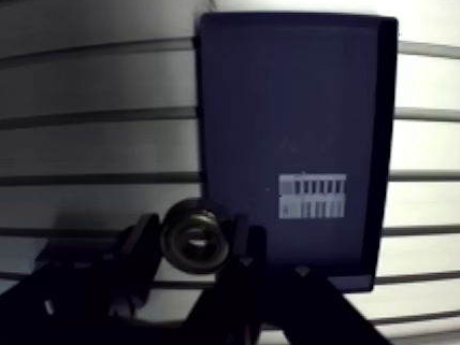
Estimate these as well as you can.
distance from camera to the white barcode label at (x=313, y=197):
31 cm
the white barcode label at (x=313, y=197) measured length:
5 cm
